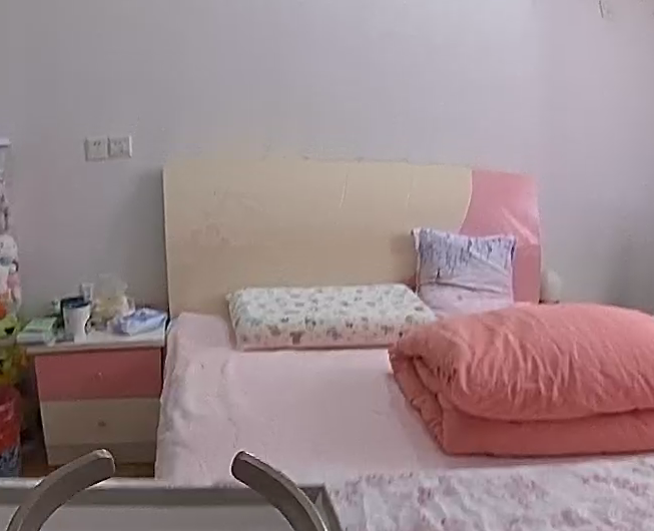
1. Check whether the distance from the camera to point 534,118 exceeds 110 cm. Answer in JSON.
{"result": true}
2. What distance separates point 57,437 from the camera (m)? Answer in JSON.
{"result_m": 1.913}
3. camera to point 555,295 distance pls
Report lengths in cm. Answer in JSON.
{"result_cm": 250.2}
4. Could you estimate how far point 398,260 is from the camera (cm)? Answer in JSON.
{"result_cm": 237.6}
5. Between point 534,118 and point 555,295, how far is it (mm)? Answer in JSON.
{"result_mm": 741}
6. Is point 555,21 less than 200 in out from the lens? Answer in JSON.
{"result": true}
